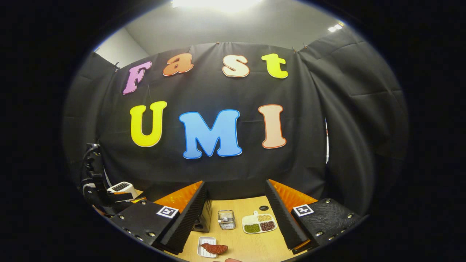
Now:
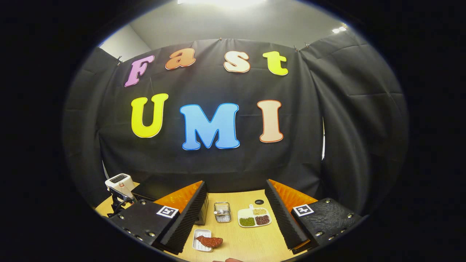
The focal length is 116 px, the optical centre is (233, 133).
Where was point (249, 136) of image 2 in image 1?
[251, 143]
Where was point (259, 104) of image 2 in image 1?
[260, 109]
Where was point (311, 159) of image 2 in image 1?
[315, 162]
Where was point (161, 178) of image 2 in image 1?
[164, 186]
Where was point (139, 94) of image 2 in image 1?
[137, 102]
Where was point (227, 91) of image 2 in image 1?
[227, 97]
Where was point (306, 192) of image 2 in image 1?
[309, 194]
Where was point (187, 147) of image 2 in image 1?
[188, 156]
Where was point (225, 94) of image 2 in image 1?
[225, 100]
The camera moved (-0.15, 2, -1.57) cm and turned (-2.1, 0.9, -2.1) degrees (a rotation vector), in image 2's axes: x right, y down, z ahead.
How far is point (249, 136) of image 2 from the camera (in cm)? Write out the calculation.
In image 1: (251, 143)
Lens distortion: small
Corrected for the turn = (251, 143) rotated by (2.1, -0.9, 2.1) degrees = (249, 139)
Disparity in y = 139 - 136 = 3 px, too small to triangulate
Depth by eye ≈ 64.8 cm
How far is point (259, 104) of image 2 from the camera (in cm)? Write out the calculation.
In image 1: (260, 109)
Lens distortion: too large to triangulate
Depth by eye ≈ 64.3 cm
